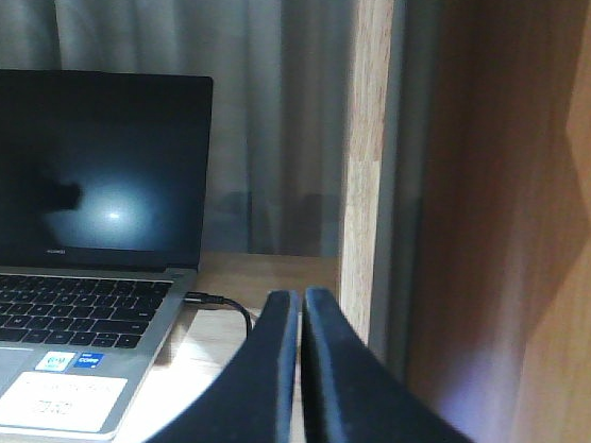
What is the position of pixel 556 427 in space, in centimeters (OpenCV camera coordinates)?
(19.3, 15.2, 39.7)

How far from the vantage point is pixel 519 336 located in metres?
0.442

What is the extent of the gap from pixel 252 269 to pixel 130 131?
0.203 m

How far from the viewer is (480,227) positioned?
0.515 m

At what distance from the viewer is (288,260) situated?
0.630 meters

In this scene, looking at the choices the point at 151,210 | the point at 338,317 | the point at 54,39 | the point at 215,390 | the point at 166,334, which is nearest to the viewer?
the point at 215,390

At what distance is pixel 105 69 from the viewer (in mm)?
649

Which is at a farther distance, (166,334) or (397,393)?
(166,334)

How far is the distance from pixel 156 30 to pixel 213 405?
2.096 feet

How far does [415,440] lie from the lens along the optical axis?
0.065 metres

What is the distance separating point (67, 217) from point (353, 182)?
0.388 metres

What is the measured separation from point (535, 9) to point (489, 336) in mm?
293

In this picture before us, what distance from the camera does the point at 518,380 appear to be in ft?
1.483

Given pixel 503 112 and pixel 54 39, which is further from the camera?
pixel 54 39

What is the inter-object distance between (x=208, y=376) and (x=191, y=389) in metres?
0.019

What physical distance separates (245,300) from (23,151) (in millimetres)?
289

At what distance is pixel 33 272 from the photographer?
54.1 centimetres

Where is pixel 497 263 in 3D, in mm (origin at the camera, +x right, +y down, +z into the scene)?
(180, 38, 470)

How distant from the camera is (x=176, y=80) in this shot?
575 millimetres

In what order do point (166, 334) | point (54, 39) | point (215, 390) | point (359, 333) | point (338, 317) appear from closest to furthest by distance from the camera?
point (215, 390)
point (338, 317)
point (359, 333)
point (166, 334)
point (54, 39)

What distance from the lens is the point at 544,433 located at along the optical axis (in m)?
0.412

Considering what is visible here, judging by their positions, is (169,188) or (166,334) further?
(169,188)

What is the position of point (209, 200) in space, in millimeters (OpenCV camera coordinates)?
(-113, -28, 697)
